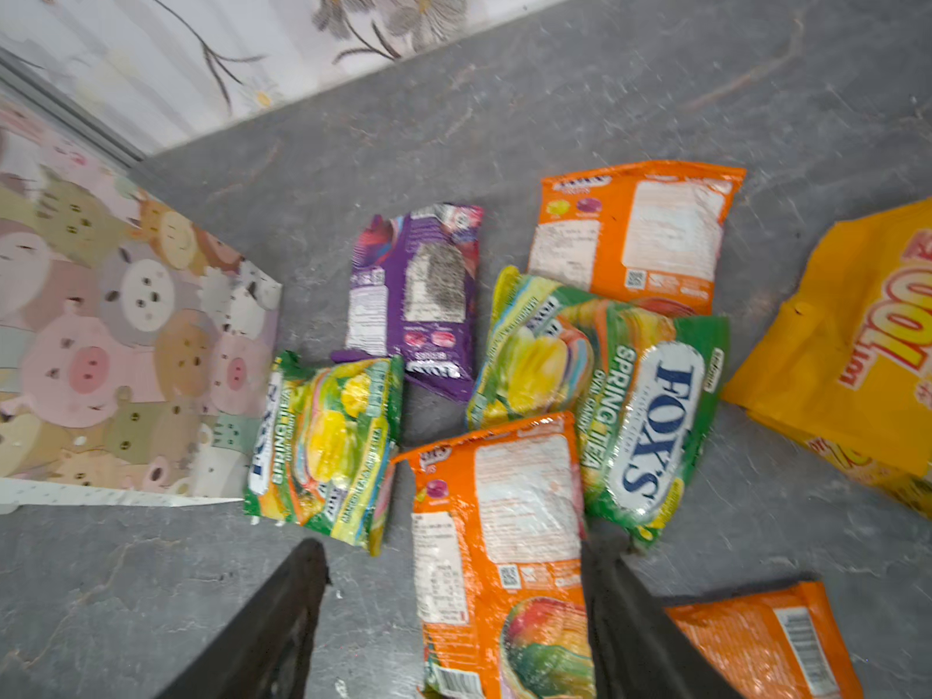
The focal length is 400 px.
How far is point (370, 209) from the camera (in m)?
0.42
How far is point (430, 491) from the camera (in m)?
0.26
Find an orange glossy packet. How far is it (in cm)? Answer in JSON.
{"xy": [769, 636], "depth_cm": 19.2}
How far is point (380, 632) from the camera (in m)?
0.28
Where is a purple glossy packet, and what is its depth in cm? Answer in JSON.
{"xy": [416, 256], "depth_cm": 31.7}
